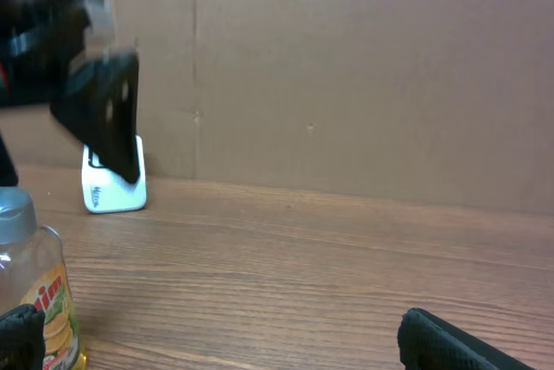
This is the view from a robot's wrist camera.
The label at x=48, y=295 lies at roughly 23 centimeters from the camera.
With respect to the fingers, the bottle at x=19, y=267 is located on the left.
The forward distance from the fingertips along the approach axis to the bottle at x=19, y=267 is 10 centimeters.
The label at x=48, y=295 is positioned to the gripper's left.
